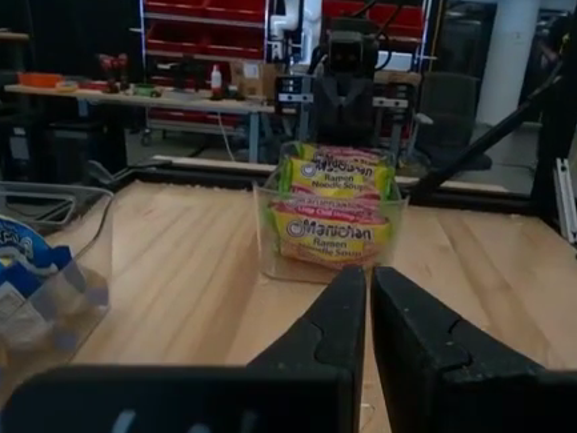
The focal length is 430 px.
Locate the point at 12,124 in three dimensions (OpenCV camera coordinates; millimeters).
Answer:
(-1805, -607, 3023)

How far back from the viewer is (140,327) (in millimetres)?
397

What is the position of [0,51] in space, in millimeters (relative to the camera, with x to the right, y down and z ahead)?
(-2188, -1266, 3514)

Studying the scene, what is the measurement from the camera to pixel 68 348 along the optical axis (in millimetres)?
357

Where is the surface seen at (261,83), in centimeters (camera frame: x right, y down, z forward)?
(-14.2, -73.7, 240.6)

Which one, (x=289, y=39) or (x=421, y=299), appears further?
(x=289, y=39)

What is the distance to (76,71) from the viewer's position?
11.959 ft

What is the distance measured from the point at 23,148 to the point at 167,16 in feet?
4.806

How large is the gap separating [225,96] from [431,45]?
2039mm

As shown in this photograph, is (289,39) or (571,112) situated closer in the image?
(571,112)

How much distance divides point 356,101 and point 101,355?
1.303ft

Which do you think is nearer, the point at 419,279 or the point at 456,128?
the point at 419,279

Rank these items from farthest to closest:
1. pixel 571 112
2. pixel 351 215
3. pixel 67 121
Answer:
pixel 67 121 > pixel 571 112 > pixel 351 215

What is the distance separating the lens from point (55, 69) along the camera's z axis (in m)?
3.644

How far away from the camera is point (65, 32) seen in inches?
141.33

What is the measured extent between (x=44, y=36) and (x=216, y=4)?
1.377 m

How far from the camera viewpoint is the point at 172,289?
0.457m

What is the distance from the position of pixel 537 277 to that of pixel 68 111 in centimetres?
342.7

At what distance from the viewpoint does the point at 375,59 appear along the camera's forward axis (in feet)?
1.864

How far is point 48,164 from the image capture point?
3121 mm

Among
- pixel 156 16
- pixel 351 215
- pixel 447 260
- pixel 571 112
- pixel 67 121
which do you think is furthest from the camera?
pixel 156 16

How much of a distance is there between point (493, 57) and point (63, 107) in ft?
12.162

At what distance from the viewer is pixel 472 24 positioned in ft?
12.786
